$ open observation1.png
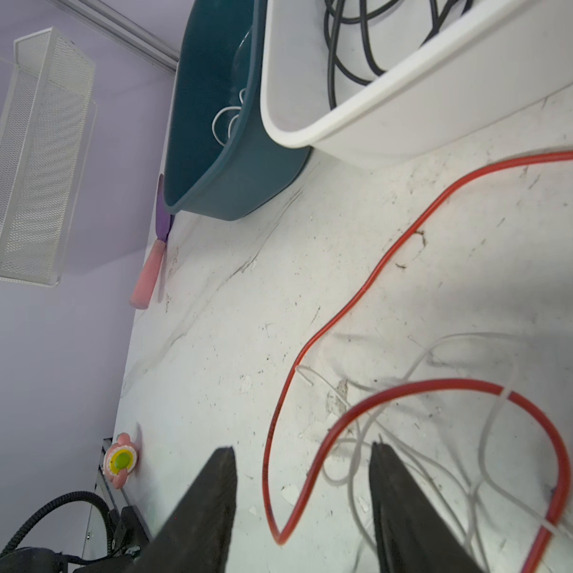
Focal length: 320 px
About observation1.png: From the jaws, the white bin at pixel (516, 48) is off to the right as seen in the photo.
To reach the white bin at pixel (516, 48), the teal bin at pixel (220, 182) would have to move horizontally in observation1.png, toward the right.
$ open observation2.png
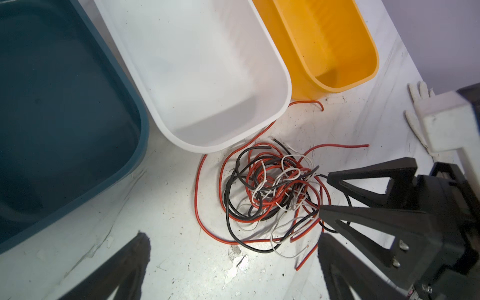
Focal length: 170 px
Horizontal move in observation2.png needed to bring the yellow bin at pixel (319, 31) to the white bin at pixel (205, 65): left.
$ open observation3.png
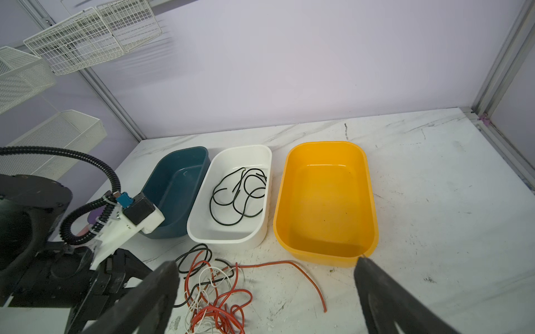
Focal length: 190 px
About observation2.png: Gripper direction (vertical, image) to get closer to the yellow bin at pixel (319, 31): up.
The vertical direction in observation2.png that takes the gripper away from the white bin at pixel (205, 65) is down.
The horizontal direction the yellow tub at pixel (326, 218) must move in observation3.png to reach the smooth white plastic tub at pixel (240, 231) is left.
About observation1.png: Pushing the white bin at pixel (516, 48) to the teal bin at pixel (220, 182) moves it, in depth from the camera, farther
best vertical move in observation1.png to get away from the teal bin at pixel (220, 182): down
